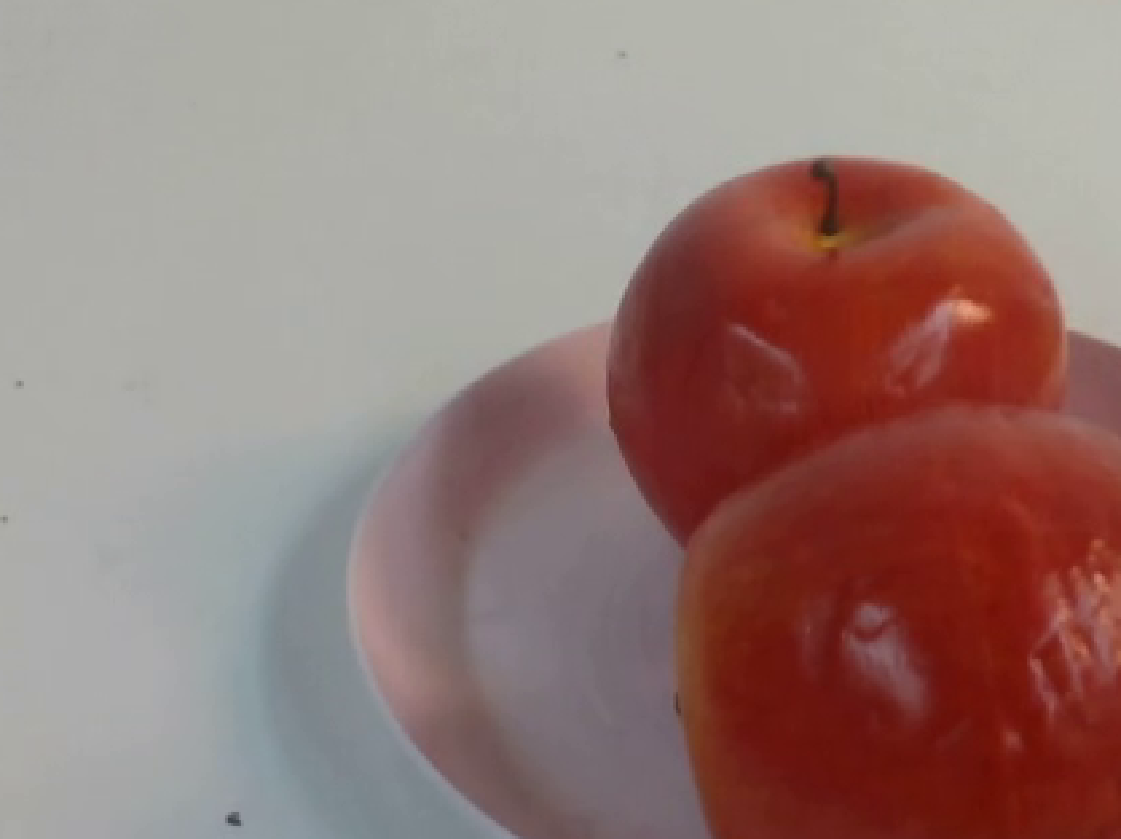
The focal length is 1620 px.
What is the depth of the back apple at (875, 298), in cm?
27.9
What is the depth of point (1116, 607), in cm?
20.5
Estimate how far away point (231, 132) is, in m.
0.472
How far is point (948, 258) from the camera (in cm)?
26.5
